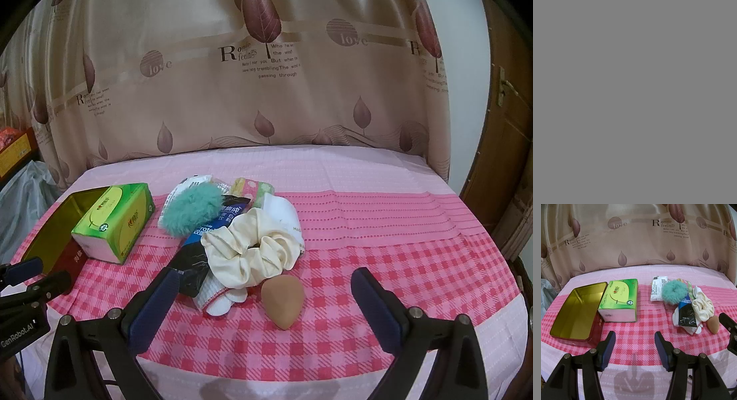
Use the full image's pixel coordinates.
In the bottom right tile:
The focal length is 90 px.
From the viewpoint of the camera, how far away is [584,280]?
0.480 metres

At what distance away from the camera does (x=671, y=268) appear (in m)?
0.476

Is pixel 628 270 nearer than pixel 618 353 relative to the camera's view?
No

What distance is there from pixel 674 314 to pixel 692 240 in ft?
1.486

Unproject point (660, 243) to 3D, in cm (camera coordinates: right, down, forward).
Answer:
(11.8, -31.7, 41.8)

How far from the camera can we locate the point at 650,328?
23.5 centimetres

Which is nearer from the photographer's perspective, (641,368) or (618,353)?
(641,368)

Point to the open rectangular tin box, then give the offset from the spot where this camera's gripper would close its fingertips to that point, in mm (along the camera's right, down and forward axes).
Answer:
(573, 312), offset (-250, -4, 164)

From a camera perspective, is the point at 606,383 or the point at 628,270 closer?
the point at 606,383

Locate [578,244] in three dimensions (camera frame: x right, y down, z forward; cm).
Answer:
(-36.1, -36.1, 38.6)

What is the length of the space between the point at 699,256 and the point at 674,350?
62.0cm

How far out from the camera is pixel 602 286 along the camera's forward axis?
0.339 meters

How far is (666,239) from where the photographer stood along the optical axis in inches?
15.47

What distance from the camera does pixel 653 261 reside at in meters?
0.499

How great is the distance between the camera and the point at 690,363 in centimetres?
6.0

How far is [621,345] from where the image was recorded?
0.668 ft

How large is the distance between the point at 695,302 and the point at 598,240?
53.4cm

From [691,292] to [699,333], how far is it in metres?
0.152
